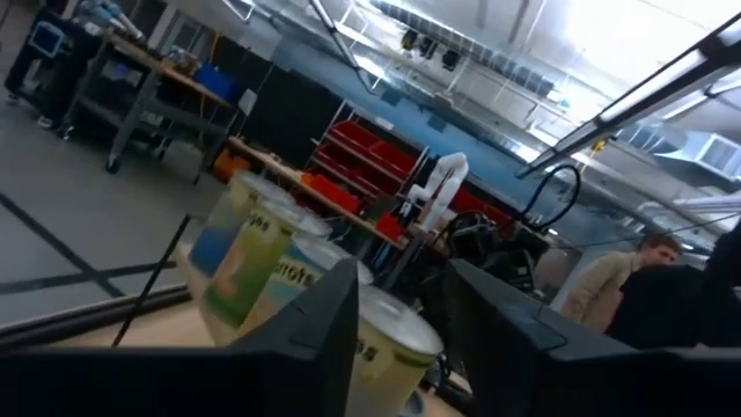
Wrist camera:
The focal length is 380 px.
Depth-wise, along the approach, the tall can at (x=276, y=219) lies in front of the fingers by 7.3 in.
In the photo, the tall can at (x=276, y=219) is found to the left of the gripper.
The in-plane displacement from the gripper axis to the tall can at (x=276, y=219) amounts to 3.5 in left and 2.1 in down.
